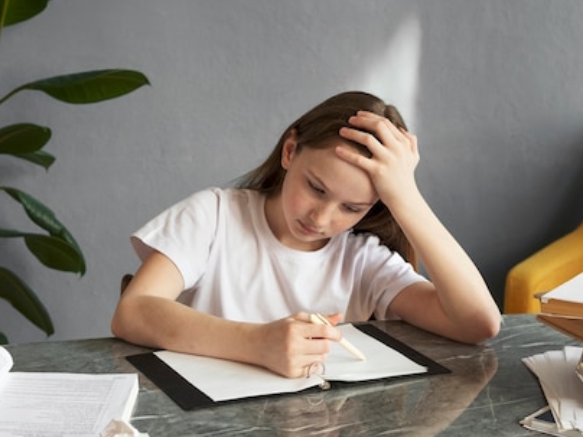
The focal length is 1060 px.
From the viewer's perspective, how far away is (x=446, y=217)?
3223 mm

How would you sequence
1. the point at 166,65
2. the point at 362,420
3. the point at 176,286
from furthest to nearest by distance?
1. the point at 166,65
2. the point at 176,286
3. the point at 362,420

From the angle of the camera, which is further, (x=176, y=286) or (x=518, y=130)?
(x=518, y=130)

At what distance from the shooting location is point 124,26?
9.20 ft

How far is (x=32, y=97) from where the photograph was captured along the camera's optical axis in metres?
2.77

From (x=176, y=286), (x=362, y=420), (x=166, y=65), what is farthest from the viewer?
(x=166, y=65)

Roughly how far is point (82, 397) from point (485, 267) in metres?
2.14

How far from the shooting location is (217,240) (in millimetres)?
1913

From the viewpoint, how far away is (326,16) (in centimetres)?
296

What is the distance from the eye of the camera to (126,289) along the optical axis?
176 cm

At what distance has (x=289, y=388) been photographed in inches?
55.7

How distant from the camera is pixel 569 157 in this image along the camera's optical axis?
3263mm

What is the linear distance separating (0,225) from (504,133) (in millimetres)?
1490

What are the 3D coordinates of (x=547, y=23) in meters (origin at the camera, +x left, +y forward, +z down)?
(-0.77, 3.16, -0.58)

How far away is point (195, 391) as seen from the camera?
141 centimetres

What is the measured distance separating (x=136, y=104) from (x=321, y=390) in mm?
1594

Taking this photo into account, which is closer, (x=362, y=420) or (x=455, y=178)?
(x=362, y=420)

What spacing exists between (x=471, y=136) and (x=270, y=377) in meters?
1.87

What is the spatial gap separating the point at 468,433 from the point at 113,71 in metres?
1.50

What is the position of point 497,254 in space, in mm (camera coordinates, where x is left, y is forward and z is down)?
(-644, 3297, 113)

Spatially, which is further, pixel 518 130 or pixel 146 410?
pixel 518 130

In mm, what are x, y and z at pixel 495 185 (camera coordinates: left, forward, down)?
(-628, 3241, -102)

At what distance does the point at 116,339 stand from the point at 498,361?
585 mm
